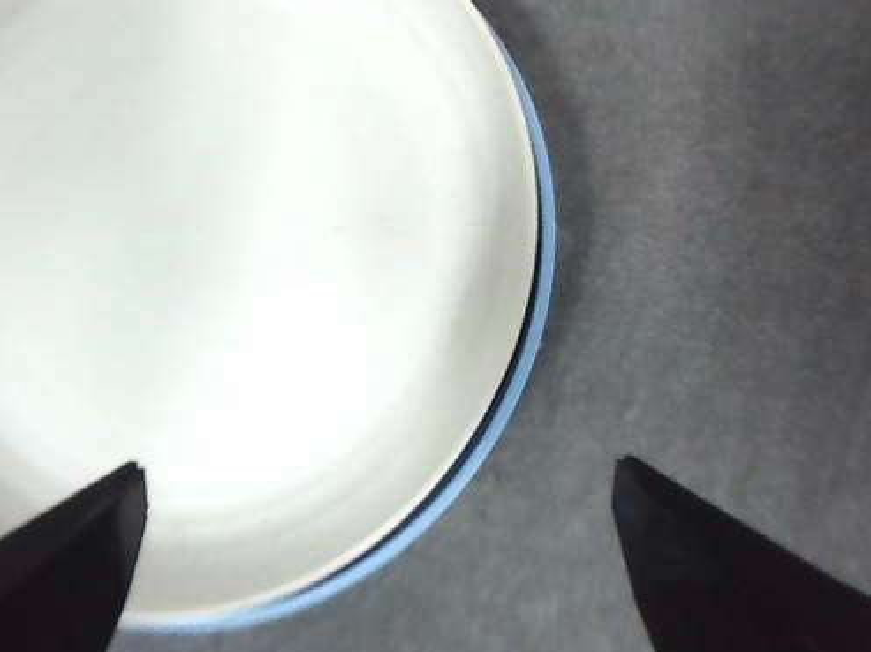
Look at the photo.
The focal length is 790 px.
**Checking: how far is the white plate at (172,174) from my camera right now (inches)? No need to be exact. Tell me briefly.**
10 in from the camera.

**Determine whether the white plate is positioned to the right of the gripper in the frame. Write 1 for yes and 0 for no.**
0

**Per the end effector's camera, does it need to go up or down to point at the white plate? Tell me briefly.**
Move up in the image.

